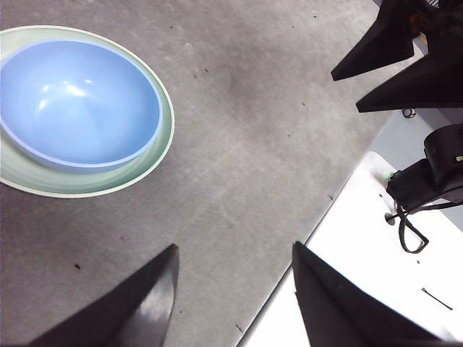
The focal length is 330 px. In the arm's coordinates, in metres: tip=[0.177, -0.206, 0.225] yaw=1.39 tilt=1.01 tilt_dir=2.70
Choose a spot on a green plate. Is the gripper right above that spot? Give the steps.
Green plate: pixel (23, 173)
Where the gripper would land: (146, 334)
Offset right in the image ~ -0.120 m
Offset up in the image ~ 0.103 m
Image right, in the arm's axes = (cos(yaw), sin(yaw)) = (cos(1.39), sin(1.39)) = (0.180, 0.984)
Image up, in the arm's axes = (-sin(yaw), cos(yaw)) = (-0.984, 0.180)
Move = offset right * image right + offset up * image up = -0.120 * (0.180, 0.984) + 0.103 * (-0.984, 0.180) = (-0.123, -0.100) m
Target = tip + move = (0.177, -0.206) + (-0.123, -0.100) = (0.054, -0.306) m
Distance to move = sqrt((-0.123)**2 + (-0.100)**2) = 0.159 m
Lined up (within 0.02 m)? 0.159 >= 0.02, so no
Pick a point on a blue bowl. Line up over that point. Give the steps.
Blue bowl: pixel (81, 108)
Where the gripper would land: (146, 334)
Offset right in the image ~ -0.103 m
Offset up in the image ~ 0.206 m
Image right, in the arm's axes = (cos(yaw), sin(yaw)) = (cos(1.39), sin(1.39)) = (0.180, 0.984)
Image up, in the arm's axes = (-sin(yaw), cos(yaw)) = (-0.984, 0.180)
Move = offset right * image right + offset up * image up = -0.103 * (0.180, 0.984) + 0.206 * (-0.984, 0.180) = (-0.221, -0.064) m
Target = tip + move = (0.177, -0.206) + (-0.221, -0.064) = (-0.044, -0.270) m
Distance to move = sqrt((-0.221)**2 + (-0.064)**2) = 0.230 m
Lined up already (within 0.02 m)? 0.230 >= 0.02, so no
